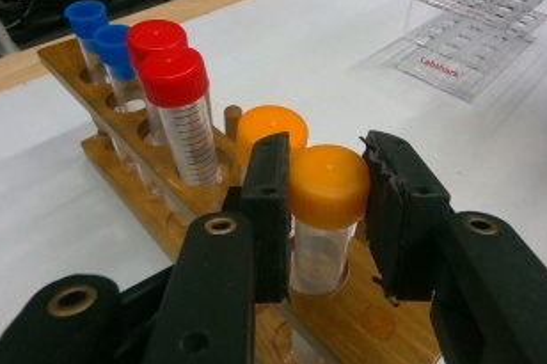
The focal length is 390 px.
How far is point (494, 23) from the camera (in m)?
0.293
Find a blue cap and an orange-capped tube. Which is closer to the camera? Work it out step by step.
Blue cap: at (86, 11), depth ≈ 17.2 cm
Orange-capped tube: at (329, 174), depth ≈ 8.7 cm
Comparison: 8.7 < 17.2
Answer: orange-capped tube
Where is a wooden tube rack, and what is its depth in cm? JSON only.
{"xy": [364, 332], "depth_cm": 11.2}
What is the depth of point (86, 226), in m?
0.233
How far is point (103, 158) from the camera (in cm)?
25.1
